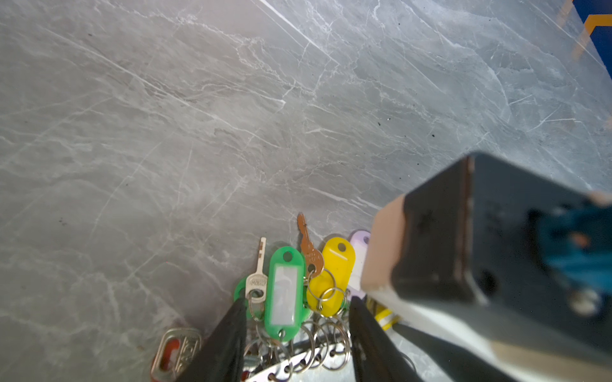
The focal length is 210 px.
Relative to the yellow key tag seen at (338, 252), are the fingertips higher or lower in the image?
lower
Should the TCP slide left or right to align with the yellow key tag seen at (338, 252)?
right
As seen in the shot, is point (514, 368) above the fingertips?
no
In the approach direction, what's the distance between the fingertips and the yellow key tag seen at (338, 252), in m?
0.05
